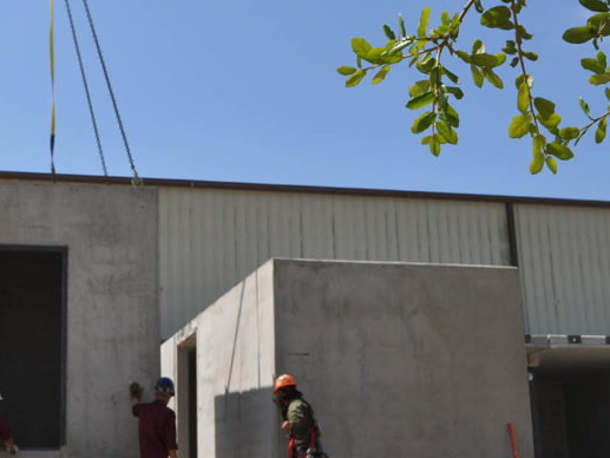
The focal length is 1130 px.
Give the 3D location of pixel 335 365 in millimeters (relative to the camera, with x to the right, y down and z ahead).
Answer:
(297, 1385, 11783)

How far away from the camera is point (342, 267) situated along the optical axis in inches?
476

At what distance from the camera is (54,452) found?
11.5m

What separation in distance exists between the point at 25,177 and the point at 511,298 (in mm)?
13293

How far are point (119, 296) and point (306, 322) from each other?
1.98 m

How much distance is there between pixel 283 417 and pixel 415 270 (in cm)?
227

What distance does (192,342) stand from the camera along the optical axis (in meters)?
15.9

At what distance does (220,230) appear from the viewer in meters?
23.1

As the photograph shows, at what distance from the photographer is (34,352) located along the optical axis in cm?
1437

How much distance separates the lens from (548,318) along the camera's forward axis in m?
25.3

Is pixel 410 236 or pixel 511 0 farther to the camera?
pixel 410 236

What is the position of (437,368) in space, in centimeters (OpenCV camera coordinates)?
(134, 144, 1214)

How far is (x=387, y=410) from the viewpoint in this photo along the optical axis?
1189cm

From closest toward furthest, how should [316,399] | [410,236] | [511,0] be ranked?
[511,0] < [316,399] < [410,236]

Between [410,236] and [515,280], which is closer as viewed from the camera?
[515,280]

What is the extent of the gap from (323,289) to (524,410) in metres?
2.47

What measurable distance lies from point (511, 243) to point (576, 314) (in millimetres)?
2066

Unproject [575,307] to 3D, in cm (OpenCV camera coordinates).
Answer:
(576, 167, 2566)

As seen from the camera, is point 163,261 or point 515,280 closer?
point 515,280

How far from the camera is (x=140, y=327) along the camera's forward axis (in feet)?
39.1

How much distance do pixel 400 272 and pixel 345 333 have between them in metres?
0.94

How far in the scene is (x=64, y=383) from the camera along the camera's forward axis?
460 inches

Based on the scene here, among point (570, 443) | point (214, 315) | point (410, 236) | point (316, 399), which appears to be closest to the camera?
point (316, 399)
